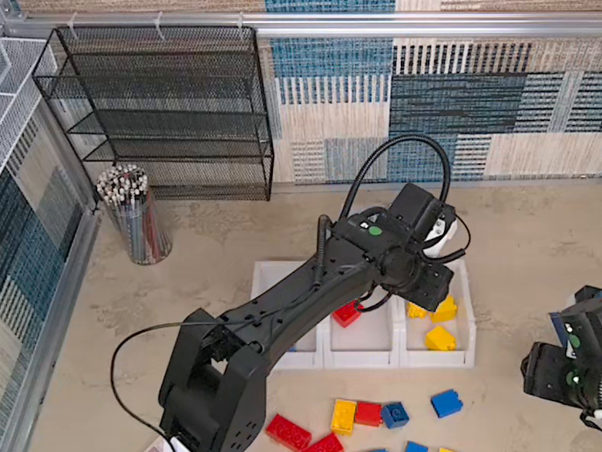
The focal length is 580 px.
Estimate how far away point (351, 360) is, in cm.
93.3
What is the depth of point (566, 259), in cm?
111.2
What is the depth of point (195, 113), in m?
1.129
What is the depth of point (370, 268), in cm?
64.4
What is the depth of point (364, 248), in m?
0.651
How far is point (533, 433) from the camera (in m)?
0.899
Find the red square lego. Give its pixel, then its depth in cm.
(366, 413), 91.2 cm
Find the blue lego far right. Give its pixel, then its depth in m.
(446, 403), 0.918 m
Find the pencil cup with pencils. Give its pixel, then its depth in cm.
(127, 193), 97.7 cm
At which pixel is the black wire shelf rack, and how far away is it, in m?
(181, 106), 1.112 m
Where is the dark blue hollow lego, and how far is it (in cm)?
(395, 414), 88.9 cm
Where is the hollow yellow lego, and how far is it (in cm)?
(344, 420), 90.5 cm
